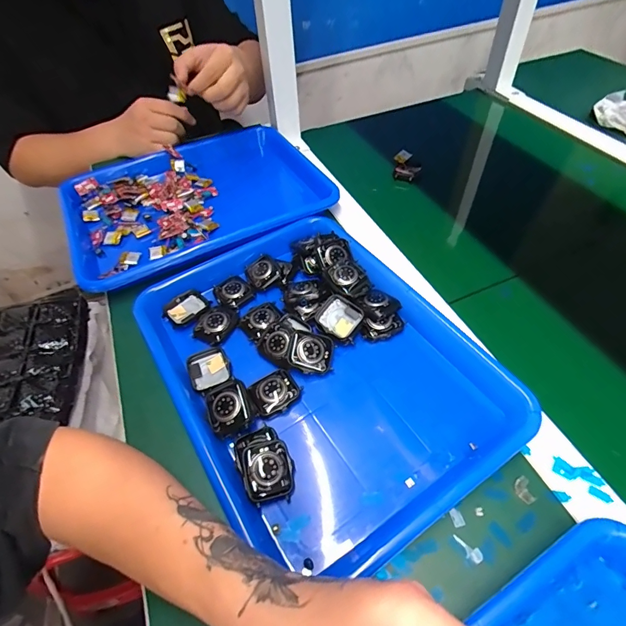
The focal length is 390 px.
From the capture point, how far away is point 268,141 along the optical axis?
63.2cm

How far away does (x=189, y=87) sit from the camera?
1.721 feet

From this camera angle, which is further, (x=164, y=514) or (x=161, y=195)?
(x=161, y=195)

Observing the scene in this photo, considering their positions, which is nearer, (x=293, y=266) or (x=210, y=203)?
(x=293, y=266)

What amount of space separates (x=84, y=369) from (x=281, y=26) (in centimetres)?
52.5

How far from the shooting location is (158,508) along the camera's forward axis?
237 mm

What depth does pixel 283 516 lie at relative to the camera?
29.4 cm

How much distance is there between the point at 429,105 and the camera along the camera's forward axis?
0.736 metres

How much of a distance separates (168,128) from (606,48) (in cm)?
174.0

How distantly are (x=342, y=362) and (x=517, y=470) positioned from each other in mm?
167

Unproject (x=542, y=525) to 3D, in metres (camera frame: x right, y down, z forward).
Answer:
(0.168, 0.155, 0.281)

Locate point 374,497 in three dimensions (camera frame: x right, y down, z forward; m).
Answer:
(0.047, 0.142, 0.295)

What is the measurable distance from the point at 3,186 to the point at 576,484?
1.419 m

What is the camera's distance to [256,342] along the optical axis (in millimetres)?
386

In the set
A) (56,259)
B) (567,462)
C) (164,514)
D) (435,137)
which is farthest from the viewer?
(56,259)

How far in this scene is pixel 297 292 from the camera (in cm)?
40.7

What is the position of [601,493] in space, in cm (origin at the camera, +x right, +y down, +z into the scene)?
(21.8, 13.6, 29.1)

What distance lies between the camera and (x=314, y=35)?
3.658ft

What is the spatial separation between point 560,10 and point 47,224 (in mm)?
1851

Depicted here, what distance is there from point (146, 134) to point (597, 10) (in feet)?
5.473

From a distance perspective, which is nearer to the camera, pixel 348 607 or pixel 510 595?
pixel 348 607

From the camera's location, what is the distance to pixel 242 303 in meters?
0.419

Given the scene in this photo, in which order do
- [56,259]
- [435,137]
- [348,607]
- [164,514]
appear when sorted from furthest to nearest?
[56,259] > [435,137] > [164,514] > [348,607]
